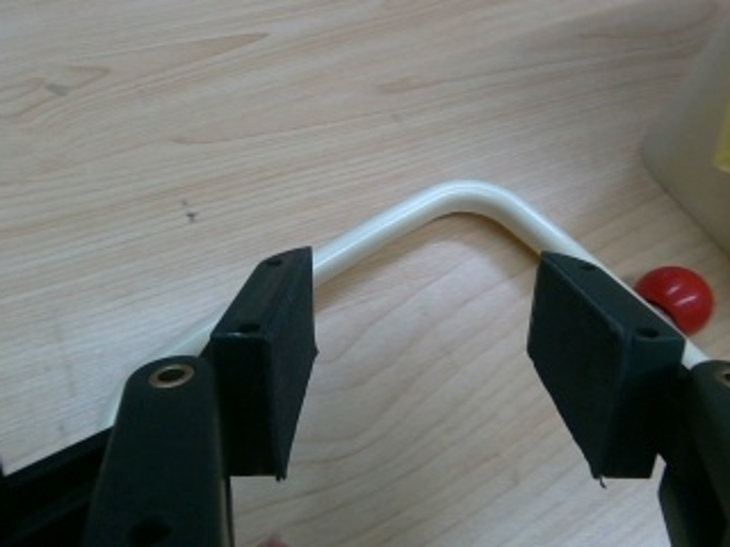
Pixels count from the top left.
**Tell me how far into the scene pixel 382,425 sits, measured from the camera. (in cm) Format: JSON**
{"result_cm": 15.3}

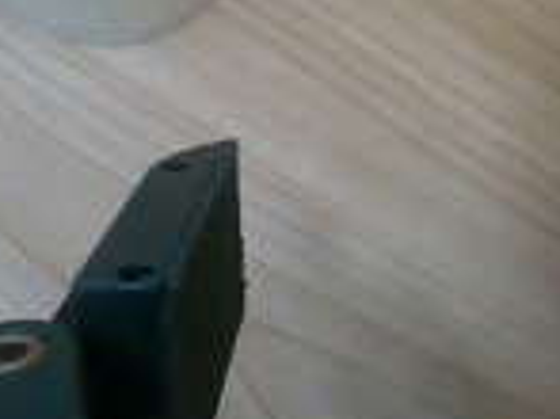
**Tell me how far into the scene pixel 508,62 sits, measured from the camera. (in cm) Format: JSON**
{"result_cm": 15.4}

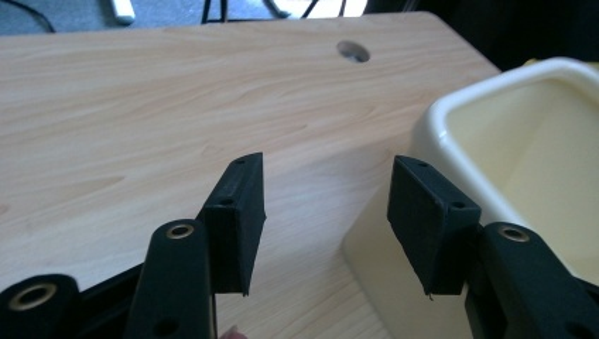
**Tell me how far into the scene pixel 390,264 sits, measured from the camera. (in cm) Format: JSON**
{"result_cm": 20.4}

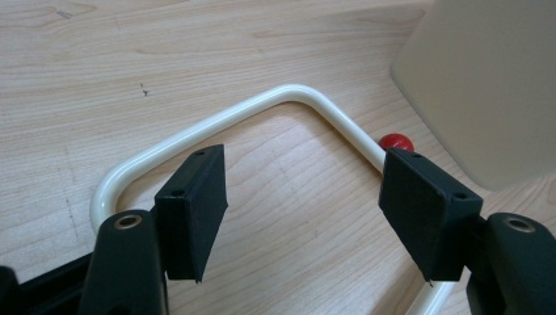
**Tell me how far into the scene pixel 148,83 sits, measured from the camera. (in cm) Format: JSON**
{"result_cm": 19.1}

